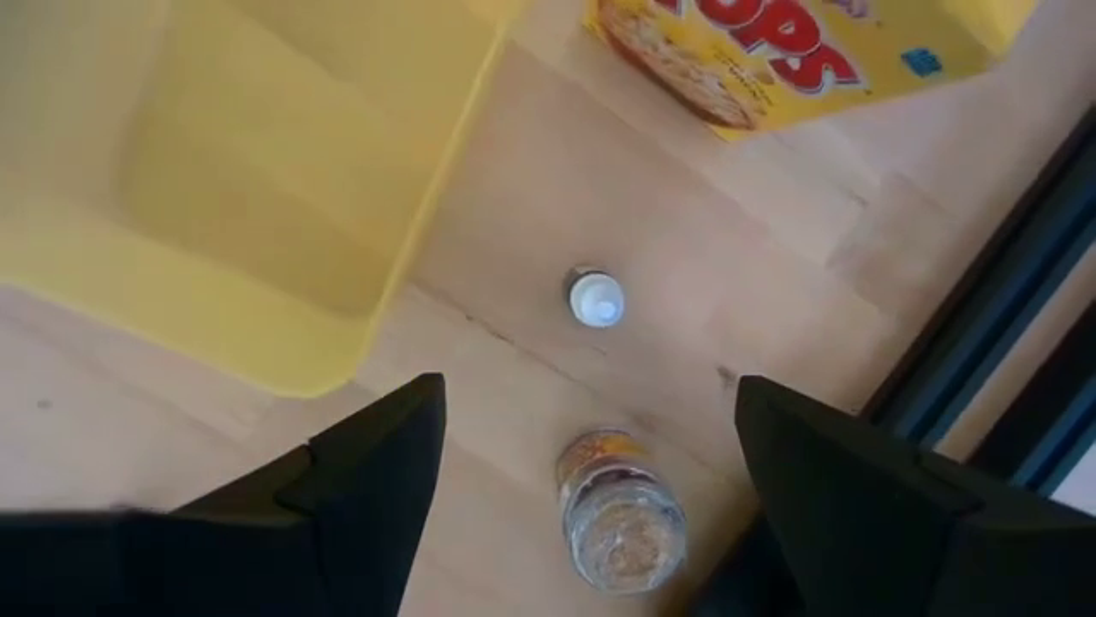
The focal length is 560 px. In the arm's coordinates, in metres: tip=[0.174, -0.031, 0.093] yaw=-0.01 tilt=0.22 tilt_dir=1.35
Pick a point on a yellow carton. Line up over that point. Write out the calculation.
Yellow carton: at (805, 53)
Going straight down, the gripper lands at: (560, 312)
Error right in the picture ≈ 0.053 m
Error up in the picture ≈ 0.075 m
Picture right, in the arm's axes = (cos(yaw), sin(yaw)) = (cos(-0.01), sin(-0.01)) = (1.000, -0.010)
Picture up, in the arm's axes = (-sin(yaw), cos(yaw)) = (0.010, 1.000)
Move = error right · picture right + error up · picture up = 0.053 · (1.000, -0.010) + 0.075 · (0.010, 1.000) = (0.054, 0.074) m
Target = tip + move = (0.174, -0.031) + (0.054, 0.074) = (0.228, 0.043) m
Distance to move = √(0.054² + 0.074²) = 0.092 m
Lined up before moving (within 0.02 m)? 0.092 ≥ 0.02, so no
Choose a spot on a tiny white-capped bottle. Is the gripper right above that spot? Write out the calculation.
Tiny white-capped bottle: at (595, 304)
Going straight down, the gripper lands at: (560, 312)
Error right in the picture ≈ 0.008 m
Error up in the picture ≈ 0.009 m
Picture right, in the arm's axes = (cos(yaw), sin(yaw)) = (cos(-0.01), sin(-0.01)) = (1.000, -0.010)
Picture up, in the arm's axes = (-sin(yaw), cos(yaw)) = (0.010, 1.000)
Move = error right · picture right + error up · picture up = 0.008 · (1.000, -0.010) + 0.009 · (0.010, 1.000) = (0.008, 0.009) m
Target = tip + move = (0.174, -0.031) + (0.008, 0.009) = (0.182, -0.022) m
Distance to move = √(0.008² + 0.009²) = 0.012 m
Lined up (within 0.02 m)? 0.012 < 0.02, so yes
